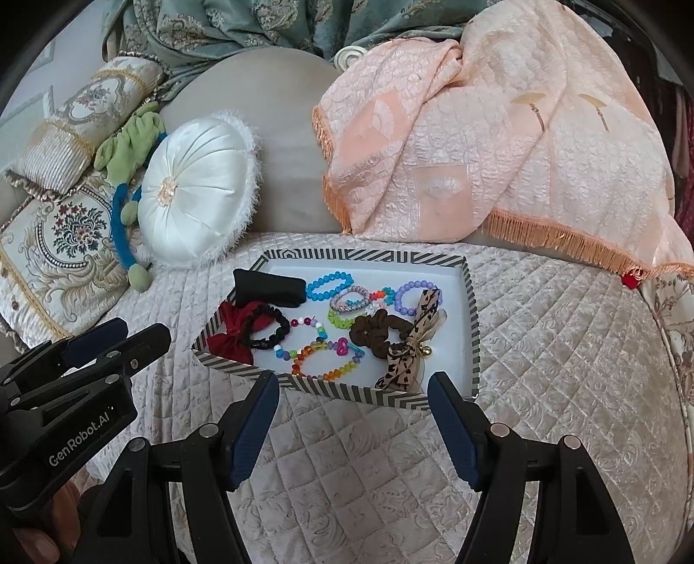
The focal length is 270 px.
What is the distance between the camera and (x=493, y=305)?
33.6cm

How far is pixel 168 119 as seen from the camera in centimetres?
53.4

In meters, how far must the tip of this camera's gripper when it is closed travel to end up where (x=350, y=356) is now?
0.173

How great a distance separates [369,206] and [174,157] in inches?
18.20

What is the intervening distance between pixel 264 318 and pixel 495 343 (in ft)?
0.979

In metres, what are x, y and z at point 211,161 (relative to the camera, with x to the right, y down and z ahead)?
(-0.279, -0.299, 0.432)

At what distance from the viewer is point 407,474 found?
7.73 inches

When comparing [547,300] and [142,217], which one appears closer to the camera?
[547,300]

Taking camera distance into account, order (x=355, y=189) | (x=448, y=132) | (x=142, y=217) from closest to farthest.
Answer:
(x=448, y=132) → (x=355, y=189) → (x=142, y=217)

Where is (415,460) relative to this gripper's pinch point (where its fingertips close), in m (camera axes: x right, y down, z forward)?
(0.058, 0.099, 0.077)

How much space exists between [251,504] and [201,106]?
2.776 feet

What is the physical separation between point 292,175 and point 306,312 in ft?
1.125

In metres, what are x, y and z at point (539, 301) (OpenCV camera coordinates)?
(0.282, -0.010, 0.325)

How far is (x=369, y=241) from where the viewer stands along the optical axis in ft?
1.673

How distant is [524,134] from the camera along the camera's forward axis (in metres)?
0.293

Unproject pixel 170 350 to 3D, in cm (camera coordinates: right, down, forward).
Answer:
(-27.7, 6.6, 34.5)

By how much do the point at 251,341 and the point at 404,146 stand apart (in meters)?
0.404

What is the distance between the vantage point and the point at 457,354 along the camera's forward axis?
0.283m

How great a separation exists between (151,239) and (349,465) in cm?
63.9

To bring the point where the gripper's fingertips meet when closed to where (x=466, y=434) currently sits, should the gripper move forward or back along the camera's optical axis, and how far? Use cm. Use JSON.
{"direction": "back", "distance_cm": 5.6}

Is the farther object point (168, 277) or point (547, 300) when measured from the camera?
point (168, 277)

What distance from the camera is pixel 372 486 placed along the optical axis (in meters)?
0.193

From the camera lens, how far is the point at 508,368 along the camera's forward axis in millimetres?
261

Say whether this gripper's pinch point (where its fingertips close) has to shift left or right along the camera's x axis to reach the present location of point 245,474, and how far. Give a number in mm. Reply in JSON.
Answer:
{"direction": "left", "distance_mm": 34}

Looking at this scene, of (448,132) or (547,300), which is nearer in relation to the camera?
(547,300)

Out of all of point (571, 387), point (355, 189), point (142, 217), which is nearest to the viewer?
point (571, 387)

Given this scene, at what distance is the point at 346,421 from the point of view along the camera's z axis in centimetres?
24.5
